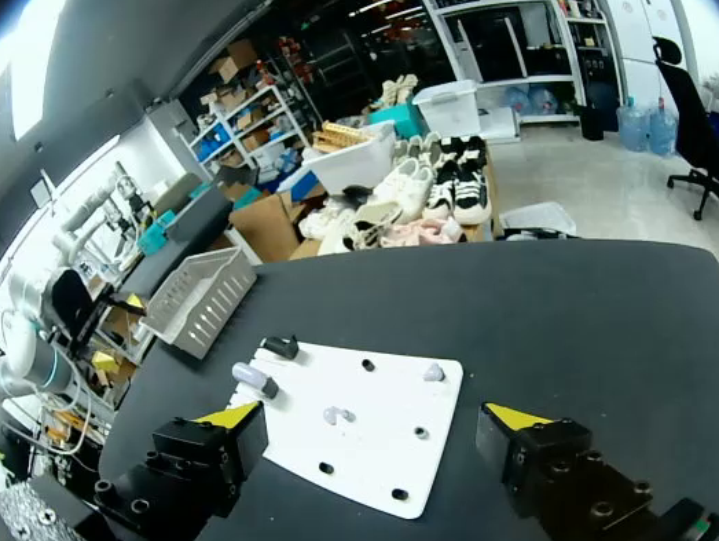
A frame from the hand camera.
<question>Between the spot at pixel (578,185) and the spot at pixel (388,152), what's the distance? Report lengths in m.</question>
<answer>About 1.356 m</answer>
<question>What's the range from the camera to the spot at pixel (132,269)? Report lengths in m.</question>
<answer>About 2.362 m</answer>
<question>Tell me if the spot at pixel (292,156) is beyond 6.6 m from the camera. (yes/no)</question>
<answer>No</answer>
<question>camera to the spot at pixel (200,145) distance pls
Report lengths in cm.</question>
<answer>About 415.9 cm</answer>
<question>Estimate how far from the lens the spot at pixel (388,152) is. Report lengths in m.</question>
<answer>About 1.208 m</answer>
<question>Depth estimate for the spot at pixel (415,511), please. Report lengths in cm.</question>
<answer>About 17.4 cm</answer>
